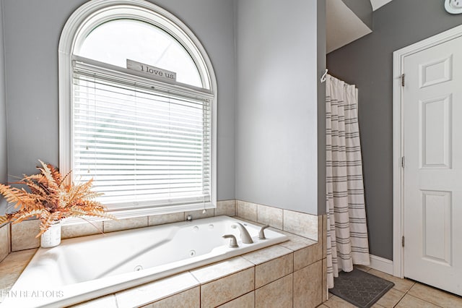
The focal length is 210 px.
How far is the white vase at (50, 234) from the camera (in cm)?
132.8
